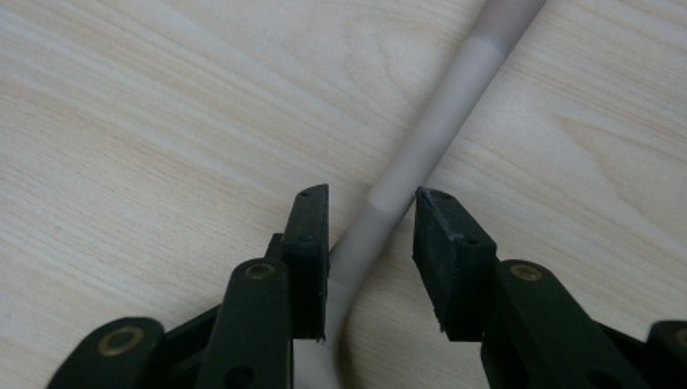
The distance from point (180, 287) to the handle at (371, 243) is 0.072 metres.
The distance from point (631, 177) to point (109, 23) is 0.195 metres.
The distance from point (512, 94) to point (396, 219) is 0.069 metres.
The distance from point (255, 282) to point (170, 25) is 0.108 metres.
